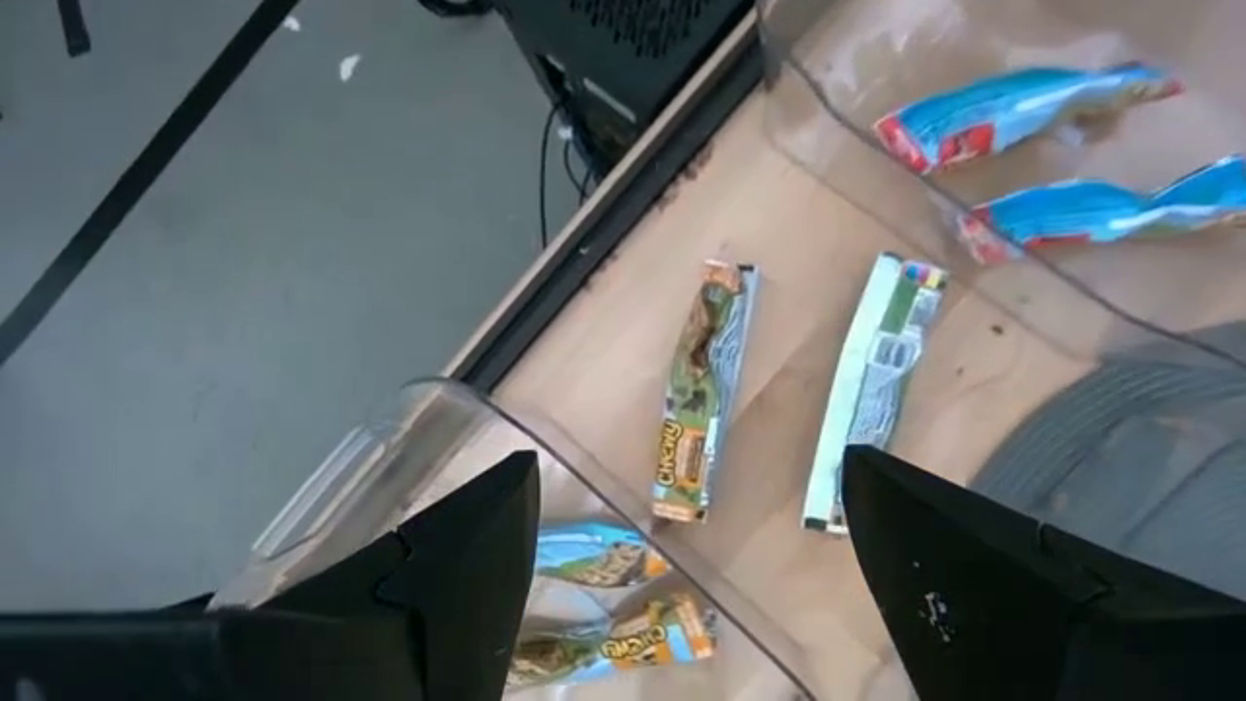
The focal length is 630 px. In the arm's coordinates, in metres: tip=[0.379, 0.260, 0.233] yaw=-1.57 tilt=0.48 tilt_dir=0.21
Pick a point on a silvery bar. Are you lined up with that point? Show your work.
Silvery bar: at (867, 390)
Spot straight below the gripper: (695, 444)
Offset right in the picture ≈ 0.087 m
Offset up in the picture ≈ 0.027 m
Picture right, in the arm's axes = (cos(yaw), sin(yaw)) = (cos(-1.57), sin(-1.57)) = (0.001, -1.000)
Picture up, in the arm's axes = (-sin(yaw), cos(yaw)) = (1.000, 0.001)
Move = offset right × picture right + offset up × picture up = 0.087 × (0.001, -1.000) + 0.027 × (1.000, 0.001) = (0.027, -0.087) m
New position = tip + move = (0.379, 0.260) + (0.027, -0.087) = (0.406, 0.173) m
Distance to move = √(0.027² + (-0.087)²) = 0.091 m
Lined up (within 0.02 m)? 0.091 ≥ 0.02, so no
